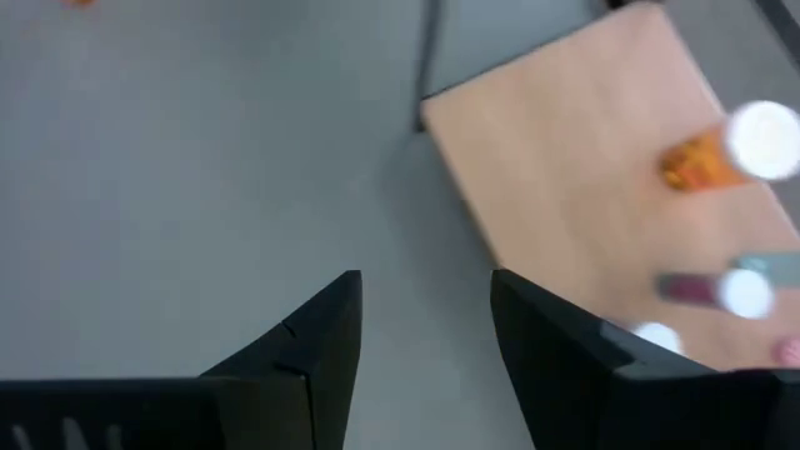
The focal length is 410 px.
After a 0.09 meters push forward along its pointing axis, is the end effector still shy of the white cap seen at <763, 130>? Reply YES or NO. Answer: YES.
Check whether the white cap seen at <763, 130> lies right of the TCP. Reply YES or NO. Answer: YES.
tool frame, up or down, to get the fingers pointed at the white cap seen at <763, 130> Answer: Up.
